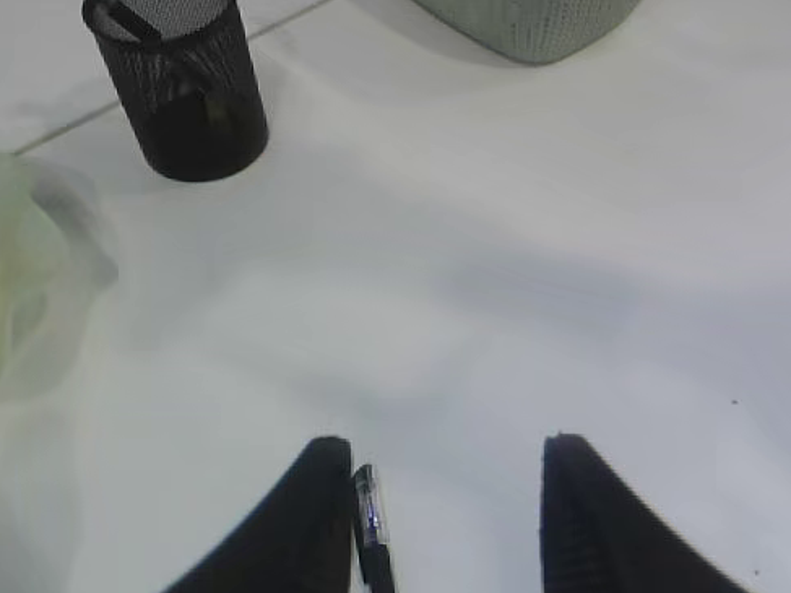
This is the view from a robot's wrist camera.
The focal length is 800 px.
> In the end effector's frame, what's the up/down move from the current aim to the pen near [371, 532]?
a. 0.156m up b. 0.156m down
b. 0.156m down
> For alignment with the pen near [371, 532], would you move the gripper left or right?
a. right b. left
b. left
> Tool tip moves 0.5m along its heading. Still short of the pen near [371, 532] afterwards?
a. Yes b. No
b. No
